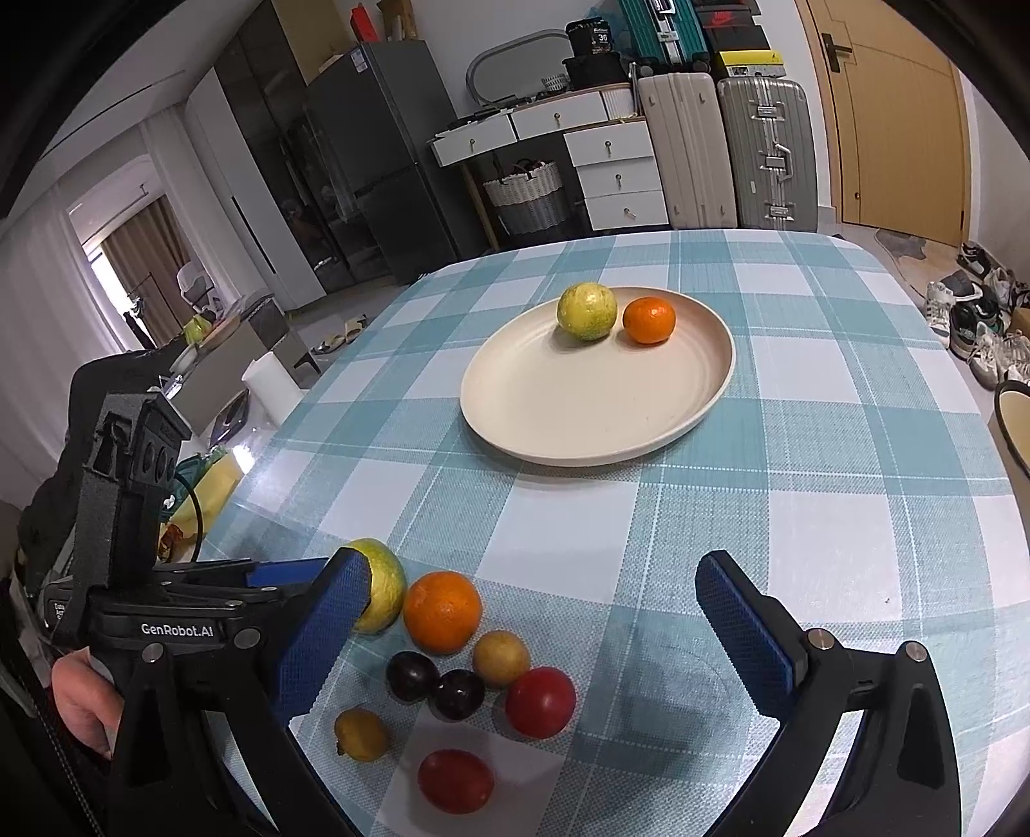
Operator: Which direction, right or left, gets the cream plate located at 580,411 over to the white roll located at 271,385?
1) left
2) right
Robot: 1
Operator: Based on the image, is the smaller guava located at 586,311 more than 9.4 centimeters across?
1) Yes
2) No
Robot: 2
Operator: Depth relative to the camera, the cream plate located at 580,411 vs the small yellow fruit located at 361,734: closer or farther?
1) farther
2) closer
Robot: 1
Operator: Moving the white roll located at 271,385 toward the tan fruit located at 501,657: is that a move to the left or to the right in this view?
1) right
2) left
Robot: 1
Operator: If the robot picked up the small yellow fruit located at 361,734 and carried it over to the smaller guava located at 586,311, would it move up or down in the image?
1) up
2) down
Robot: 1
